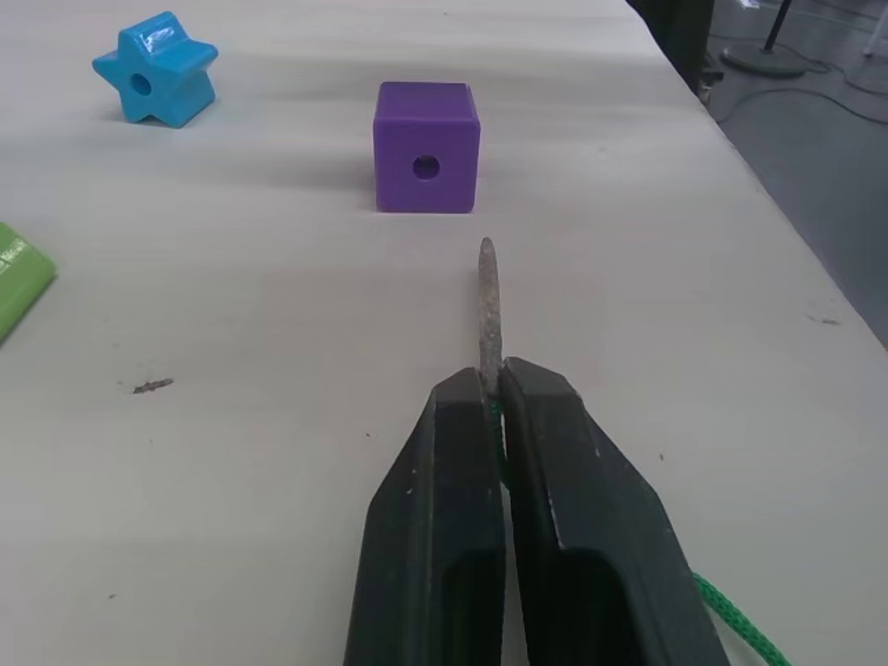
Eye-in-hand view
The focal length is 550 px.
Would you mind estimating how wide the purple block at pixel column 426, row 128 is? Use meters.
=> 0.028 m.
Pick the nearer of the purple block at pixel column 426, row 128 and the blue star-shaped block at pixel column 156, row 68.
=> The purple block.
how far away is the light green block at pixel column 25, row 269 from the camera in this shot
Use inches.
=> 5.1 in.
